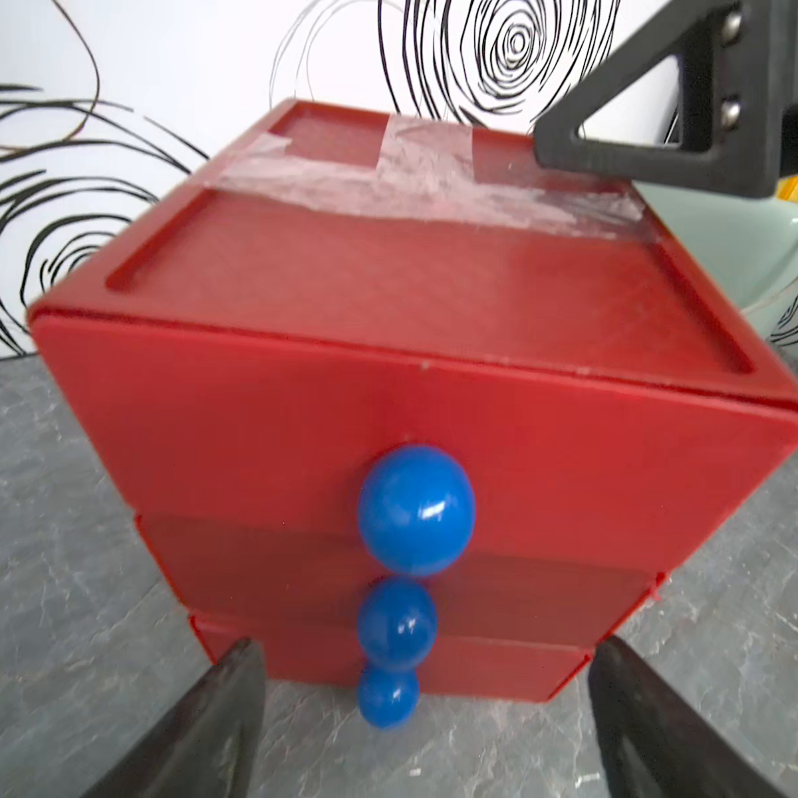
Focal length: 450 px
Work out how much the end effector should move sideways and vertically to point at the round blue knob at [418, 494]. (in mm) left by 2, then up by 22
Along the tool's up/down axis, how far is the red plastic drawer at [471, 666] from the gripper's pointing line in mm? down by 120
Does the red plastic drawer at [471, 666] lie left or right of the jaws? right
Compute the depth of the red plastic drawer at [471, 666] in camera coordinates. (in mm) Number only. 220
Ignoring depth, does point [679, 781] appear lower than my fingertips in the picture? yes
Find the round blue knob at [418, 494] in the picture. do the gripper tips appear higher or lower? lower
